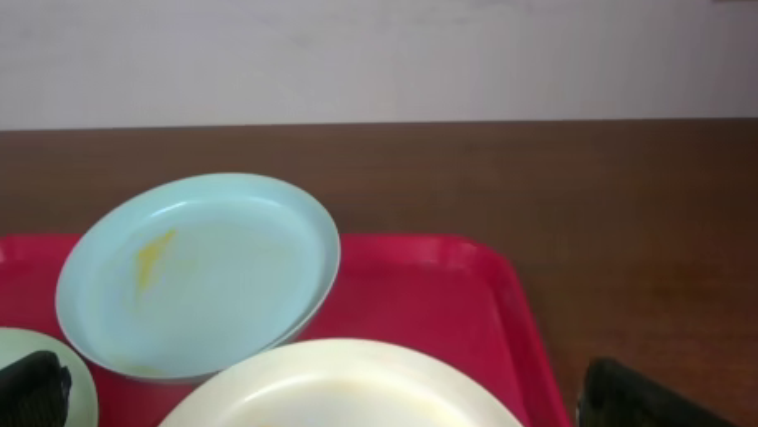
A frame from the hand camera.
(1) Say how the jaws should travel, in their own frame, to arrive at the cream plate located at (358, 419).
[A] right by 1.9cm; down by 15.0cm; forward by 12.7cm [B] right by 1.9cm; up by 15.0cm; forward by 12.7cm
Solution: [A]
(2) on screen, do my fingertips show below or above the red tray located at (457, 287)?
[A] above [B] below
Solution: [B]
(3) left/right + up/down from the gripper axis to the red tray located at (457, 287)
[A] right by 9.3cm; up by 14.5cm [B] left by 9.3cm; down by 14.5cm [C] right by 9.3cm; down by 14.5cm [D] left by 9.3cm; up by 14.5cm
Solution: [C]
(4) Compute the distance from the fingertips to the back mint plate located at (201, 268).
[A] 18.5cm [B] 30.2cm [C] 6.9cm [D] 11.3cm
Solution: [B]
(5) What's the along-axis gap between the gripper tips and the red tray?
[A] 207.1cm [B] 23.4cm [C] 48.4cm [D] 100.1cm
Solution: [B]
